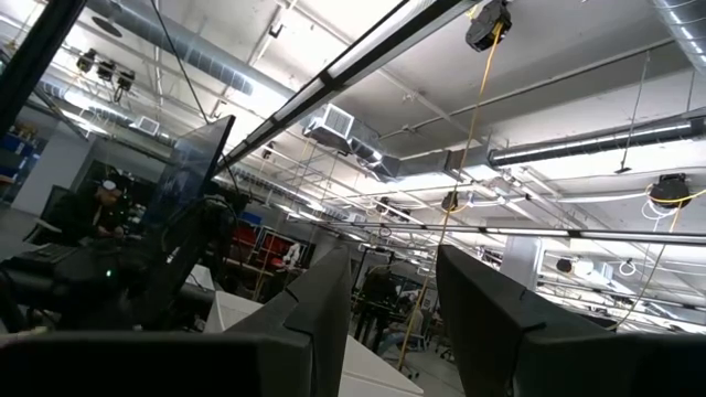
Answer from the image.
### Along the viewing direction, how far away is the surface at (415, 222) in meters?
5.68 m

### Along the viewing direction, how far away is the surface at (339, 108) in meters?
4.01 m

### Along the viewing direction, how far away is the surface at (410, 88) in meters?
3.31 m

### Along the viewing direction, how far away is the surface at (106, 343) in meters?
0.03 m

